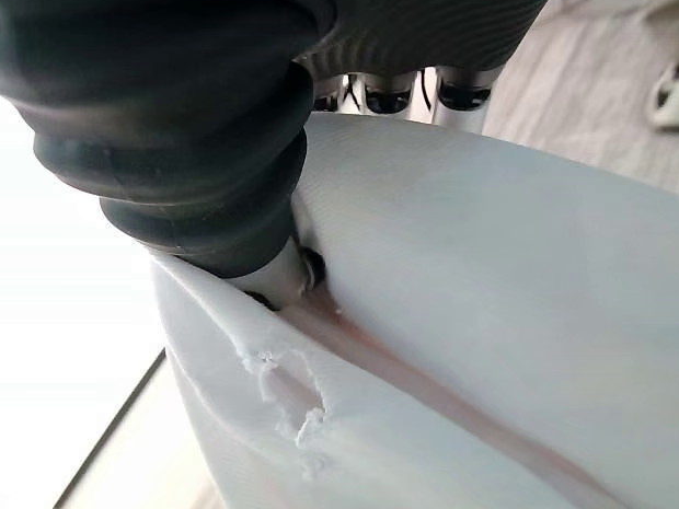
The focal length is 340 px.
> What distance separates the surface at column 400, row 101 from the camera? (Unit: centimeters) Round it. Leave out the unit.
11
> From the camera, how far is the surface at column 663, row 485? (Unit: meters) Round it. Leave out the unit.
0.08
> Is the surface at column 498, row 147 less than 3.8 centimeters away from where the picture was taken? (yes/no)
No.
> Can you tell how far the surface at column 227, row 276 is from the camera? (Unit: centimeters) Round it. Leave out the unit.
7
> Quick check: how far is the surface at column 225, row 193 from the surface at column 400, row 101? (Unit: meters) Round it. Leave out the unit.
0.07
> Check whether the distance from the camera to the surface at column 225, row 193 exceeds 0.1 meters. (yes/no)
No.
